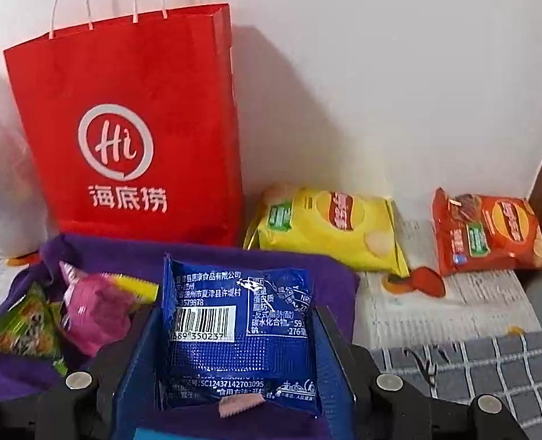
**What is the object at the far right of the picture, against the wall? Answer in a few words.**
A red snack bag

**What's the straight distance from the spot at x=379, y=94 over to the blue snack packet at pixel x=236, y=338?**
Best guess: 36.6 centimetres.

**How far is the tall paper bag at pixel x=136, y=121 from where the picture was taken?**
29.7 centimetres, roughly.

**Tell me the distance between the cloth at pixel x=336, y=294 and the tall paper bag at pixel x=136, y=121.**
My estimate is 24.8 centimetres.

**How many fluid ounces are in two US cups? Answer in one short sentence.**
Two US cups contain 16 fluid ounces.

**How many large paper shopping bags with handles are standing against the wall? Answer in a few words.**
Just one

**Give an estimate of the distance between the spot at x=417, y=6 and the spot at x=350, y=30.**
Roughly 8.6 centimetres in a straight line.

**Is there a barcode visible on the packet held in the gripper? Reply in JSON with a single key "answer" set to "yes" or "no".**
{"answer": "yes"}

